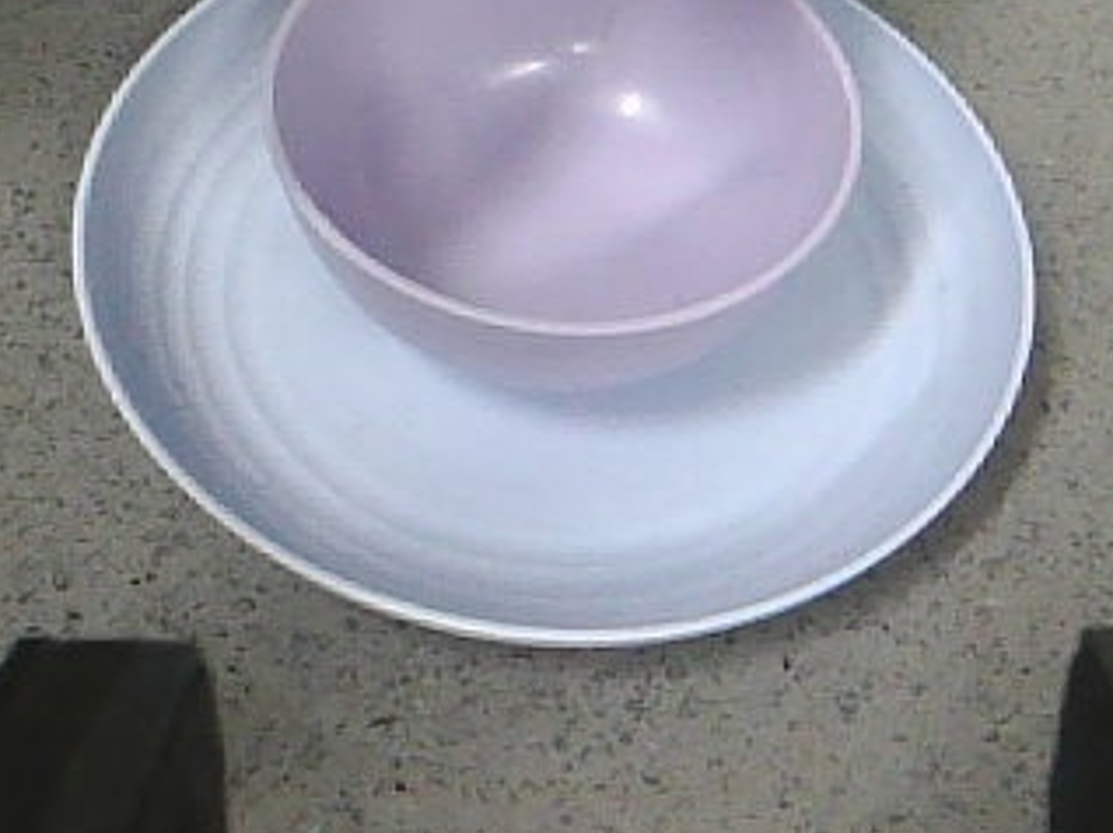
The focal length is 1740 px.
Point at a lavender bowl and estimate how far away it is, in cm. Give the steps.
Position in the image: (568, 124)
Edges: (271, 147), (859, 147)
Apparent span = 859 - 271 = 588 px
Real span ≈ 13.4 cm
Depth = focal length × real span / apparent span = 1740 × 13.4 / 588 = 39.7 cm
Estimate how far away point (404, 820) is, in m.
0.343
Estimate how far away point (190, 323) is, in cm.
40.6
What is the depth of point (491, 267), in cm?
41.8
